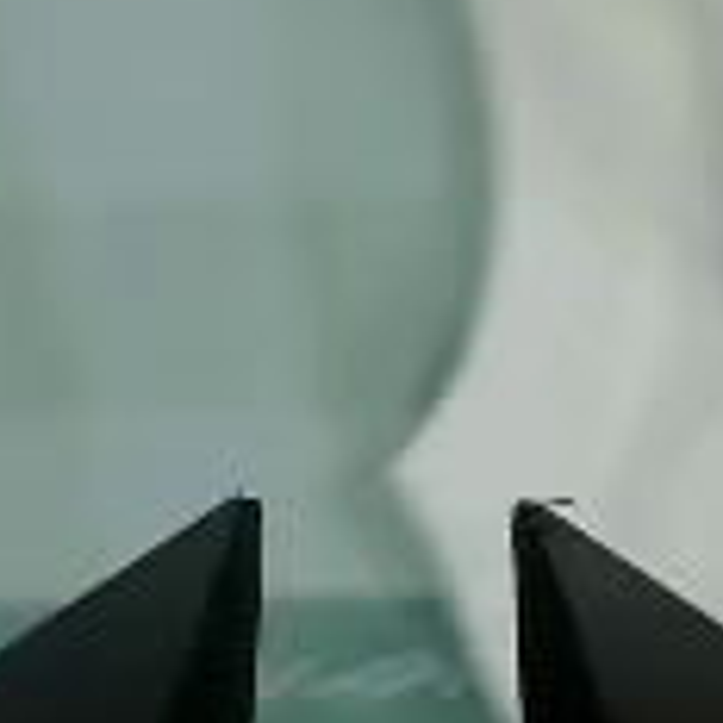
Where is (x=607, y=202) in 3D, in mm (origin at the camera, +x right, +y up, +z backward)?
(40, 26, -240)

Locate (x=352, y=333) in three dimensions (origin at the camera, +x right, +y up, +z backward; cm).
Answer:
(-0.2, 0.5, -24.8)

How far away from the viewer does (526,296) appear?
0.245 meters

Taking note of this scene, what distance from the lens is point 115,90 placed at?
233 mm

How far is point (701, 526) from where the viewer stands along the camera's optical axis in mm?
263

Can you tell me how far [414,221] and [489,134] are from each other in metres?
0.018

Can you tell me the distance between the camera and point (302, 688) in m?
0.272

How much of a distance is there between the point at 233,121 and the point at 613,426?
0.082 m

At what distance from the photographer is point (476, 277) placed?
0.808 feet

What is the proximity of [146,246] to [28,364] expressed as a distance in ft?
0.095

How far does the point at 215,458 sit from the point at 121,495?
0.057 ft

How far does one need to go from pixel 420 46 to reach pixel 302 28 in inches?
0.73

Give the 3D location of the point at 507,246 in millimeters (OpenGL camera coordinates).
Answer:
(24, 19, -243)

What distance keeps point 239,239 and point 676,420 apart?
0.080 m

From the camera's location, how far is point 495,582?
0.866ft

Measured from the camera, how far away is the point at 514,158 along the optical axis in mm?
238

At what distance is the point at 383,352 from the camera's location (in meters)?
0.249

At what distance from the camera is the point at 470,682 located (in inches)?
10.74
